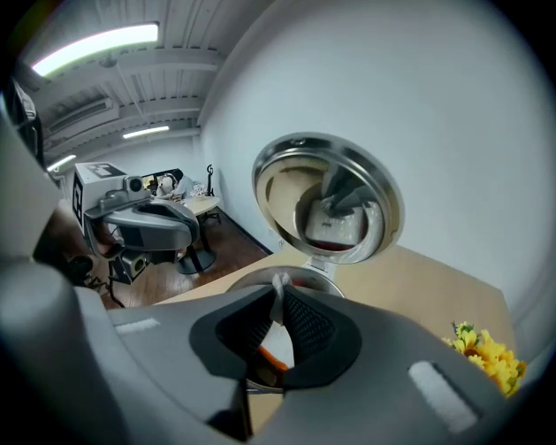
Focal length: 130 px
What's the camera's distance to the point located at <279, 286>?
10.6 centimeters.
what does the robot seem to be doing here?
putting something in a bin
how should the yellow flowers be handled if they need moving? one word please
gently
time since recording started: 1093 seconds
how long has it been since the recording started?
it's been 1093 seconds since the recording started.
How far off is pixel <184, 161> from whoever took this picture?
391.1 centimeters.
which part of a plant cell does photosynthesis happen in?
the chloroplast
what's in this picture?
a robot gripper is over a round metal container with its shiny lid open on a light wooden table, with yellow flowers to the right and another robot arm off to the left.
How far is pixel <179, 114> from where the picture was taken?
289.2 centimeters.
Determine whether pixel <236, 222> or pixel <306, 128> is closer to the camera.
Pixel <306, 128>.
